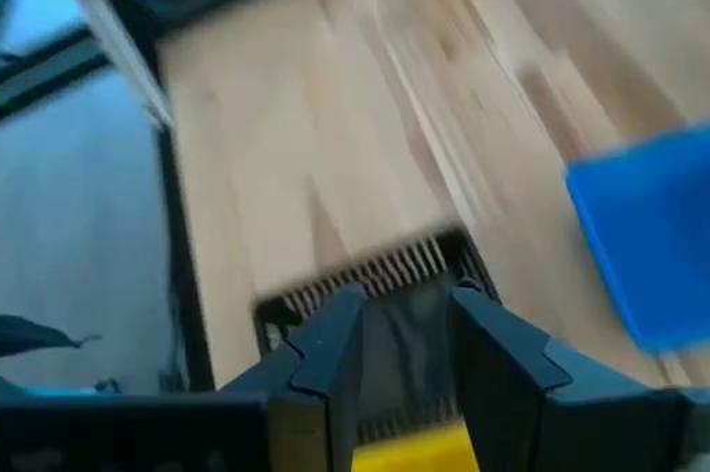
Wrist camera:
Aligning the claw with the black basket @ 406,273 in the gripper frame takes 2 cm to the right and 10 cm down.
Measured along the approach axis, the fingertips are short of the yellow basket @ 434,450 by 9 cm.
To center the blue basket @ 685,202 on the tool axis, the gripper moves 21 cm to the right and 4 cm down.
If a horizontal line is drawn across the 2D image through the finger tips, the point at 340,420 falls below it.
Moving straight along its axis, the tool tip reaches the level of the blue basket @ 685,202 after 19 cm.
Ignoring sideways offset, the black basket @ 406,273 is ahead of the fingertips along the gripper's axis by 20 cm.
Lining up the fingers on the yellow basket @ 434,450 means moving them 3 cm to the right and 15 cm down.
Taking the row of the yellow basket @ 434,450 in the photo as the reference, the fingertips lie above it.
